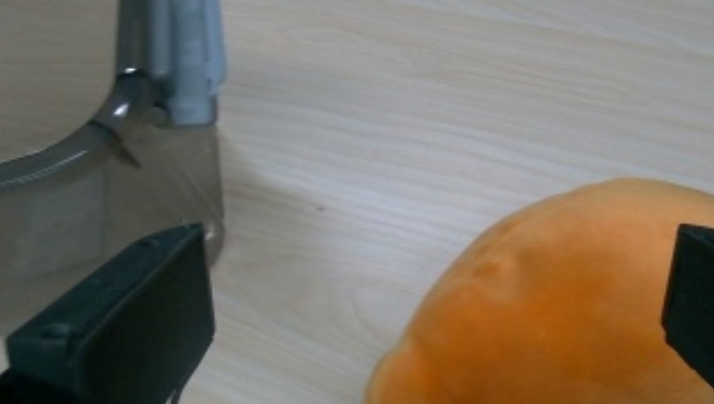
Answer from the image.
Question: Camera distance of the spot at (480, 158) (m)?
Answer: 0.289 m

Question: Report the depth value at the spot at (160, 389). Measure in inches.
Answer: 3.0 in

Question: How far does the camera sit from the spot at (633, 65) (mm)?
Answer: 309 mm

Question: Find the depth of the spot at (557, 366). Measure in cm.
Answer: 13.1 cm

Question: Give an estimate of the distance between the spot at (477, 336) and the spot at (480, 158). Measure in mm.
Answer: 162 mm

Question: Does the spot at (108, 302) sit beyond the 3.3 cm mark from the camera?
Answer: yes

